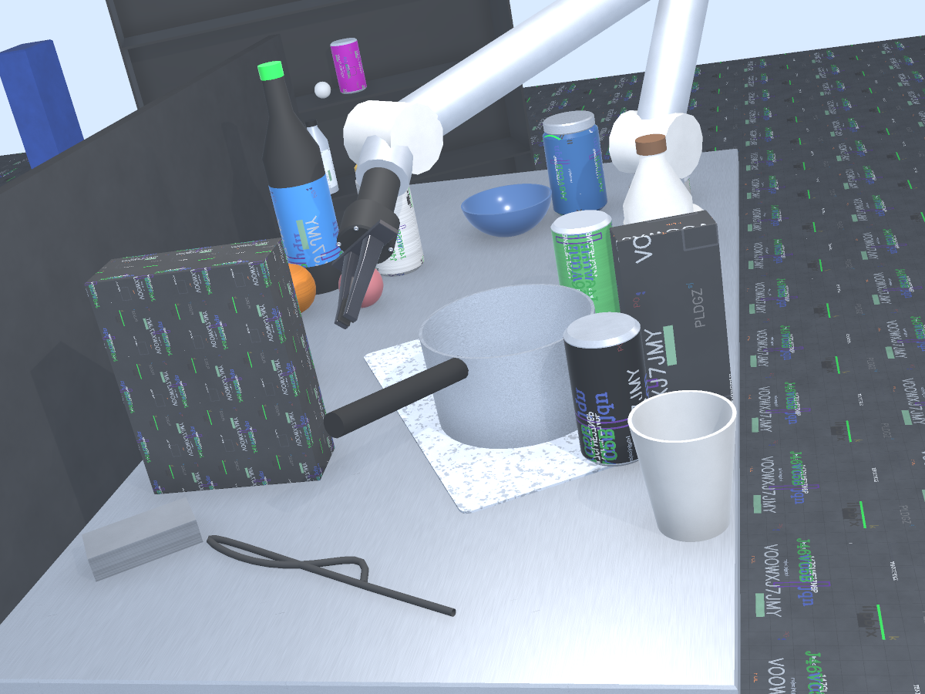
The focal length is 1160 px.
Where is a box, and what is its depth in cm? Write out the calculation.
Location: (675, 301)
Edge pixels: (628, 314), (724, 306)
Span in pixels = √((724 - 628)² + (314 - 306)²) = 96 px
Physical span ≈ 8.6 cm
Depth = focal length · physical span / span in pixels = 1160 · 8.6 / 96 = 103.9 cm
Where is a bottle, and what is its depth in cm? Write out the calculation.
Location: (298, 185)
Edge pixels: (268, 63), (325, 292)
Span in pixels = √((325 - 268)² + (292 - 63)²) = 236 px
Physical span ≈ 30.4 cm
Depth = focal length · physical span / span in pixels = 1160 · 30.4 / 236 = 149.4 cm
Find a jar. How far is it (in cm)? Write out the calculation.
Location: (574, 162)
Edge pixels: (547, 166), (601, 158)
Span in pixels = √((601 - 547)² + (166 - 158)²) = 55 px
Physical span ≈ 7.6 cm
Depth = focal length · physical span / span in pixels = 1160 · 7.6 / 55 = 160.3 cm
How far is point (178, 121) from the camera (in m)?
1.543
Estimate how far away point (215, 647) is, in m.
0.879
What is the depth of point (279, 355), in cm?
103.1
